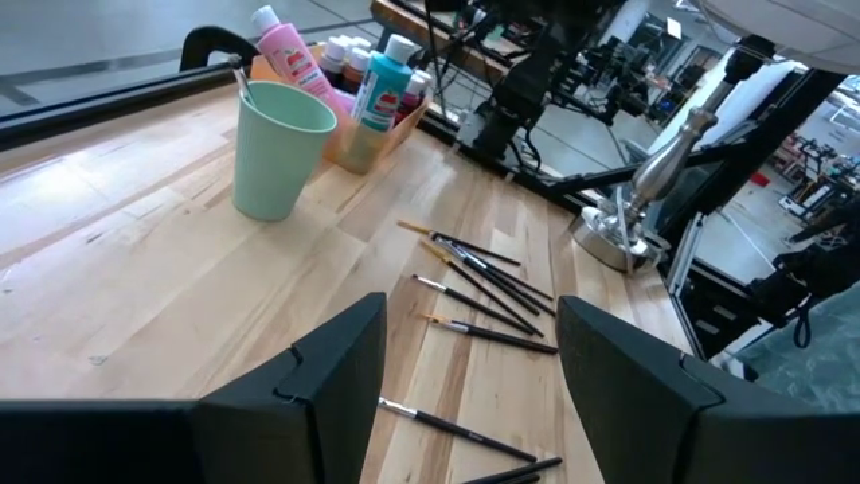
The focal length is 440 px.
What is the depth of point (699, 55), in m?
3.78
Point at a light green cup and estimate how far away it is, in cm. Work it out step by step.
Pixel: (266, 194)
Edge pixels: (241, 211), (298, 91)
Size in the image = sqrt((298 - 241)^2 + (211 - 91)^2) = 133 px
Actual size: about 12.3 cm
Distance from the camera = focal length * actual size / size in the image = 440 * 12.3 / 133 = 40.7 cm
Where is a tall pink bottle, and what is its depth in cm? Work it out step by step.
Pixel: (282, 46)
Edge pixels: (278, 74), (310, 53)
Size in the image = sqrt((310 - 278)^2 + (74 - 53)^2) = 38 px
Actual size: about 4.5 cm
Distance from the camera = focal length * actual size / size in the image = 440 * 4.5 / 38 = 52.1 cm
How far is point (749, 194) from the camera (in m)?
4.27
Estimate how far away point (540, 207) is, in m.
0.76
